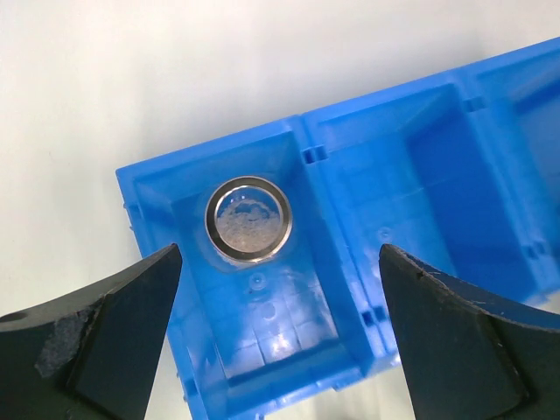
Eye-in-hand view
The extra depth of the surface at (391,43) over the surface at (352,260) is 15.2 centimetres.
Seen from the camera, the surface at (222,206) lies at a depth of 26.9 centimetres.
The distance from the camera to the surface at (111,115) is 37.5 centimetres.
